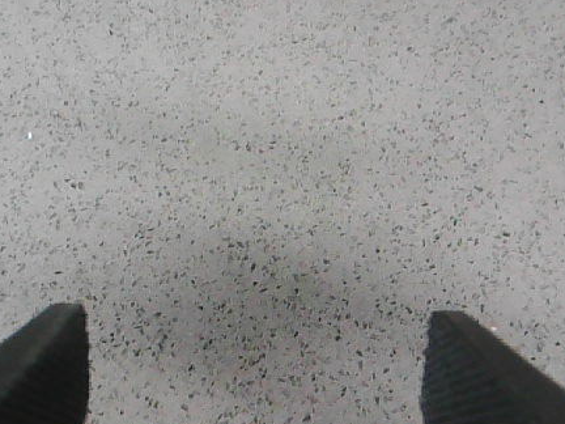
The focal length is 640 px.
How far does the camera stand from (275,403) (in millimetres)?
260

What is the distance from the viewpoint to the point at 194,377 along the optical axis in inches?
10.45

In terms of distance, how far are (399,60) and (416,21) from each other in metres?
0.027

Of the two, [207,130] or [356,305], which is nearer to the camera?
[356,305]

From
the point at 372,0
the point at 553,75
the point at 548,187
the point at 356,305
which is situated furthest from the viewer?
the point at 372,0

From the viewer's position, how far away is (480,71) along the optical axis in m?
0.327

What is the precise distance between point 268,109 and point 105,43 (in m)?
0.097

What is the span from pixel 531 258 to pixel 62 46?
254mm

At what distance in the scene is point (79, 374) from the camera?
11.0 cm

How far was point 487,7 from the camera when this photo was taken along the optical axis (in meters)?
0.343

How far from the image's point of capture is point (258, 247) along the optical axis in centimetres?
28.8

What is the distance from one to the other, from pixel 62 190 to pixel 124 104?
0.054 meters

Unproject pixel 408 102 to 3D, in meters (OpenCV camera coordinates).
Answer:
(0.062, -0.054, 0.319)

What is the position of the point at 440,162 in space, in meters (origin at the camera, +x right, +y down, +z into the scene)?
(0.074, -0.023, 0.305)

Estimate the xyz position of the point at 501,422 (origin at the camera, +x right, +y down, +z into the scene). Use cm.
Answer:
(2.9, 2.8, 8.9)

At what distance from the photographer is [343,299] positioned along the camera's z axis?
0.278 m

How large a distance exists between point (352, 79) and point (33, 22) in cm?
17.5

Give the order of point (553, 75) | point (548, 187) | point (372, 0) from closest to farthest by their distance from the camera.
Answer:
1. point (548, 187)
2. point (553, 75)
3. point (372, 0)

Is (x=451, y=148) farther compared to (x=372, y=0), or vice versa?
(x=372, y=0)

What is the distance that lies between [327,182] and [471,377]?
0.207 m

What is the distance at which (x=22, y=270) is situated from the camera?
0.936 feet

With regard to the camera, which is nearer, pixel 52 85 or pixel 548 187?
pixel 548 187

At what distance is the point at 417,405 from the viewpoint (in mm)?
259
